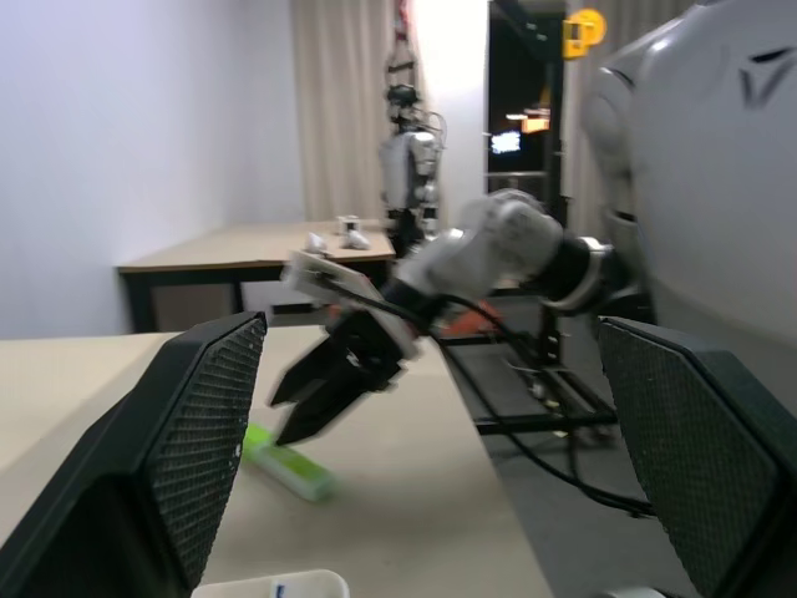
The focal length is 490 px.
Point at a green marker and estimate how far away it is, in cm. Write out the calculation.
Pixel: (285, 461)
Opposite edges: (276, 480), (295, 451)
Span in pixels = sqrt((295 - 276)^2 + (480 - 451)^2) = 35 px
Actual span: about 2.5 cm
Depth = focal length * actual span / span in pixels = 490 * 2.5 / 35 = 35.0 cm
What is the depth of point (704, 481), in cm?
6.9
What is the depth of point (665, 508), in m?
0.08
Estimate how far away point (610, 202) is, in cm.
37.6
